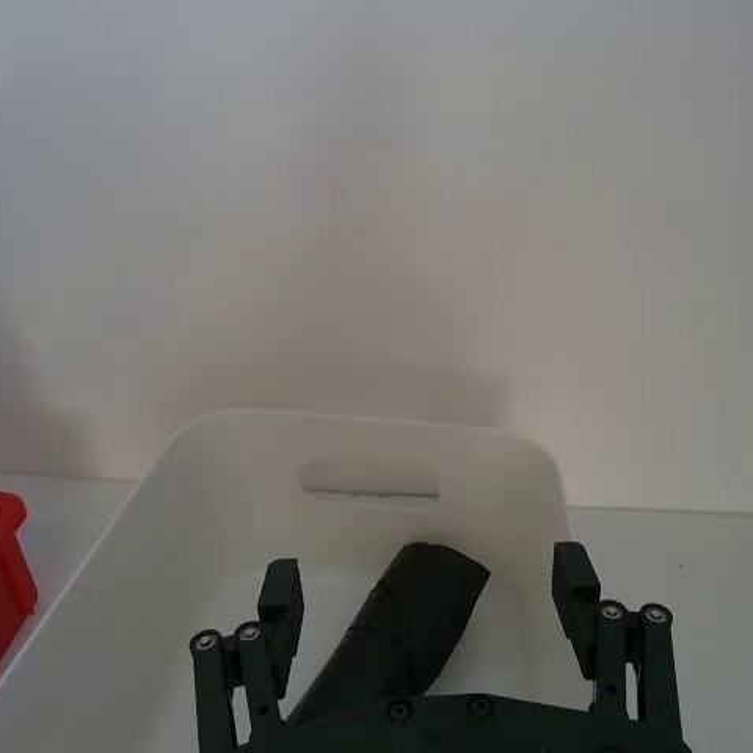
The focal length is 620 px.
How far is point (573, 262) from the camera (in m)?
0.346
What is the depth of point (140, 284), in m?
0.366
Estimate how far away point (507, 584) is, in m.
0.353
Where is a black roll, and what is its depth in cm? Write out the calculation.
Position in the image: (396, 647)
Edge pixels: (353, 623), (436, 677)
Span in the image = √((436 - 353)² + (677 - 623)²) = 99 px
Real span ≈ 4.8 cm
Distance from the camera = focal length × real span / span in the image = 620 × 4.8 / 99 = 30.1 cm
